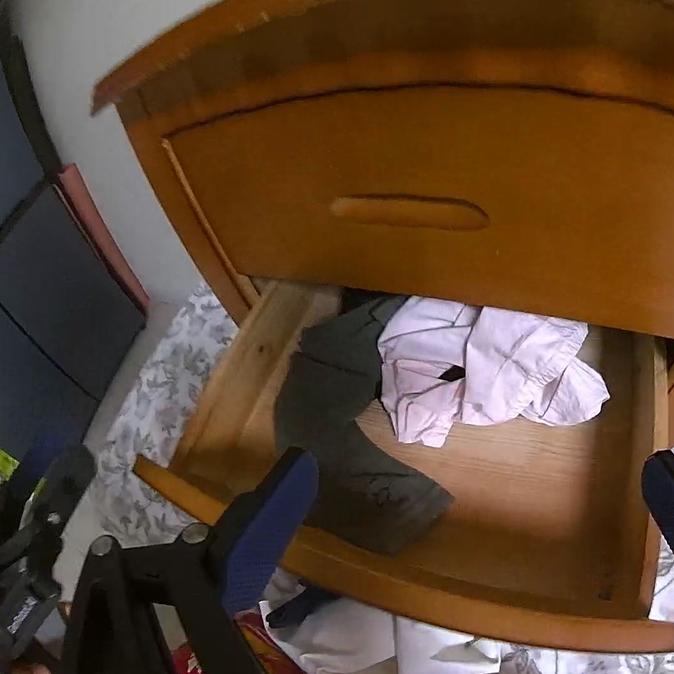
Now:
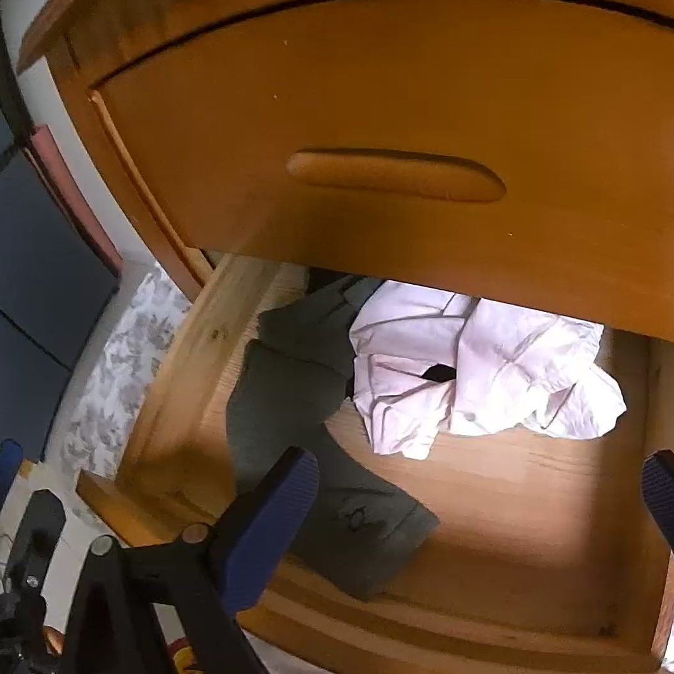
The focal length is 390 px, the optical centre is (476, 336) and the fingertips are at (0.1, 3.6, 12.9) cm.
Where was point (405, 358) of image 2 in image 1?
[424, 362]
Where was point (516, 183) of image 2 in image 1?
[498, 215]
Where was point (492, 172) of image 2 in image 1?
[480, 209]
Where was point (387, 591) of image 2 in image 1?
[409, 555]
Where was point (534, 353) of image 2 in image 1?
[526, 350]
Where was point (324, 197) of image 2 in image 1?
[355, 231]
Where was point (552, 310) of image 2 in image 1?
[536, 311]
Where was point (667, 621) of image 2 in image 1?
[651, 576]
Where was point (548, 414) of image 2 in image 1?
[543, 404]
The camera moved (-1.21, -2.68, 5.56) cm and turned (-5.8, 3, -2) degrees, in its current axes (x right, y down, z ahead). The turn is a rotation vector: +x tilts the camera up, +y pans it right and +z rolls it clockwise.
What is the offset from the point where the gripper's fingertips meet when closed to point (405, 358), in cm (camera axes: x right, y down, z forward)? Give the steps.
Same point in image 1: (424, 362)
Lens distortion: small
Without the rotation = (424, 362) rotated by (5.8, -3, 2) degrees = (403, 320)
Disparity in y = 320 - 358 = -38 px
Pixels from centre = 320 - 336 = -16 px
Depth = (focal length · move down - pixels from centre · move ahead) / disparity = (390 · (-2.68) - (-16) · 5.56) / (-38) = (-1045.2 - (-88.96)) / (-38) = -956.24 / (-38) = 25.2 cm
Right of the camera = (x - centre x) · depth / focal length = (405 - 476) · 25.2 / 390 = -4.6 cm
Down from the camera = (y - centre y) · depth / focal length = (358 - 336) · 25.2 / 390 = 1.4 cm
From the fingertips = (right, down, depth) - fingertips = (-4.6, 1.4, 25.2) - (0.1, 3.6, 12.9) = (-4.7, -2.2, 12.3) cm
Would the fingertips close on that exact spot? no
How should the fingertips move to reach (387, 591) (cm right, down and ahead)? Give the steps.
Same point in image 1: (409, 555)
Lens distortion: too large to triangulate
Depth by eye ≈ 21.1 cm
Right of the camera ≈ -5.8 cm
Down from the camera ≈ 16.7 cm
From the fingertips = (right, down, depth) - fingertips = (-5.8, 16.7, 21.1) - (0.1, 3.6, 12.9) = (-5.9, 13.1, 8.2) cm
Would the fingertips close on that exact spot? no
